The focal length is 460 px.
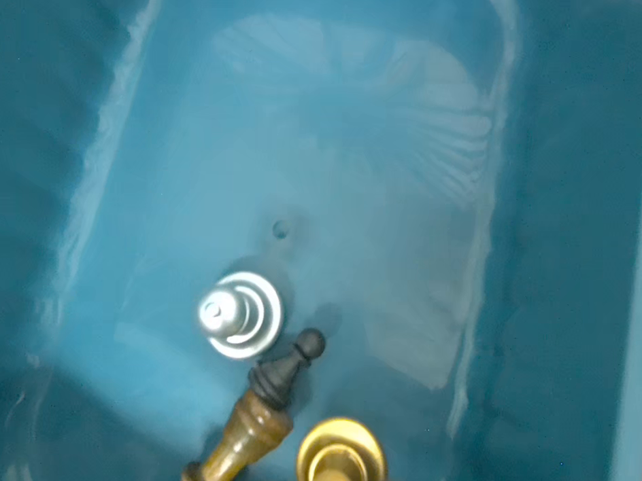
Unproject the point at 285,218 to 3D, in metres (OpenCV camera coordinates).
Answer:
(-0.012, -0.007, 0.154)

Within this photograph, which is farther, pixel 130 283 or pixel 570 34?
pixel 130 283

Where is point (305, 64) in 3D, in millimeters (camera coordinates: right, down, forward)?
(-6, -58, 163)

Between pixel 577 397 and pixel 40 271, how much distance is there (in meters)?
0.153

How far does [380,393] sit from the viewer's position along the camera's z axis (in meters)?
0.143

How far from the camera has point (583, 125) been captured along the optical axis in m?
0.116

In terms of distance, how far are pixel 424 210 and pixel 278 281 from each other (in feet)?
0.175

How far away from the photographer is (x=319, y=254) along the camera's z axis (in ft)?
0.497

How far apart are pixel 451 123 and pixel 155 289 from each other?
112 millimetres

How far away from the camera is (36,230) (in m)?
0.144

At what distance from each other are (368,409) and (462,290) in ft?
0.151

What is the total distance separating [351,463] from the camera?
4.70 inches

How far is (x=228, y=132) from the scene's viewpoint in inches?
6.31

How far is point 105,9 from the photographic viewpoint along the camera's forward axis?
0.508ft

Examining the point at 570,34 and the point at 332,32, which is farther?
the point at 332,32

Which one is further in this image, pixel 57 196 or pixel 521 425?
pixel 57 196

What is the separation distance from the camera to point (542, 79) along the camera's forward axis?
0.145 m

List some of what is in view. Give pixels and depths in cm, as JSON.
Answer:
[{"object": "brown bishop", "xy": [221, 466], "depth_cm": 13.0}, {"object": "box floor", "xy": [324, 128], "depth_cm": 15.9}, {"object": "silver pawn", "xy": [241, 314], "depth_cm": 13.4}]
